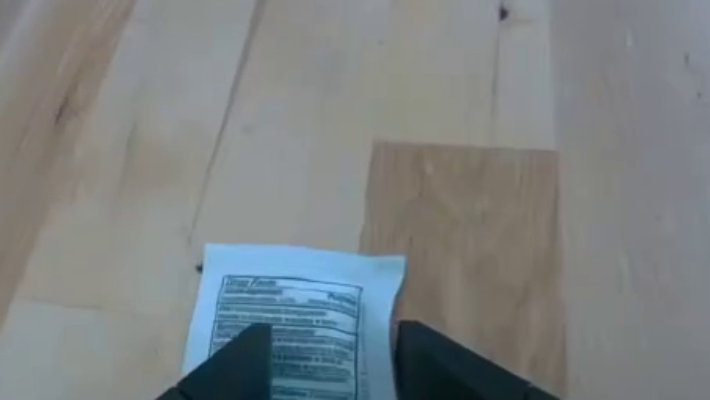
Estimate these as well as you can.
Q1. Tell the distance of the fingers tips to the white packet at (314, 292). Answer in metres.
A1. 0.015 m

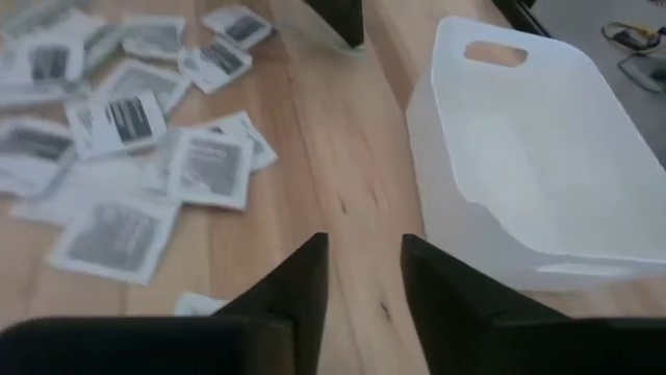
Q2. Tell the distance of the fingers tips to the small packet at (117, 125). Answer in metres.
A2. 0.214 m

